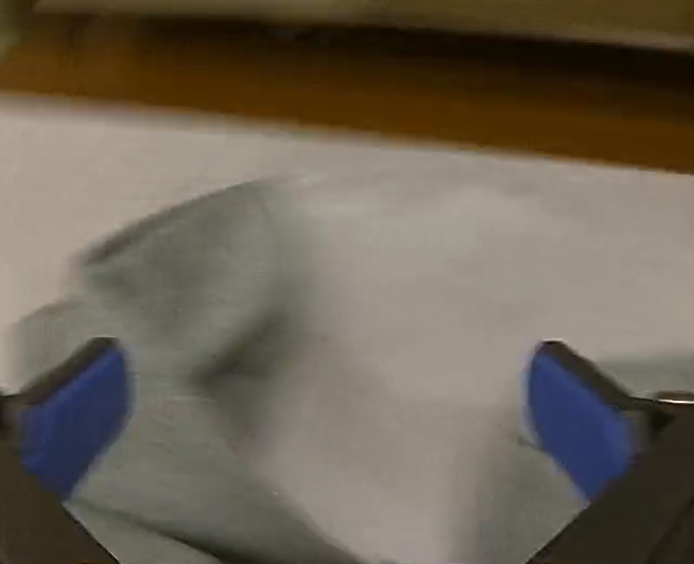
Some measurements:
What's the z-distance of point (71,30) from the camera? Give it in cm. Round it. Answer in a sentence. In camera coordinates, point (71,30) has a depth of 163 centimeters.
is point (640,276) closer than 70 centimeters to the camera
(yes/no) yes
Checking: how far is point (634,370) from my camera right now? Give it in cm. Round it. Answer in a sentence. In this image, the depth of point (634,370) is roughly 30 centimeters.
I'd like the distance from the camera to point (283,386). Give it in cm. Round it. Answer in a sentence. From the lens, point (283,386) is about 31 centimeters away.
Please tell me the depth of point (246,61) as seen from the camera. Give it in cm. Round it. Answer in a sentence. The distance from the camera to point (246,61) is 144 centimeters.
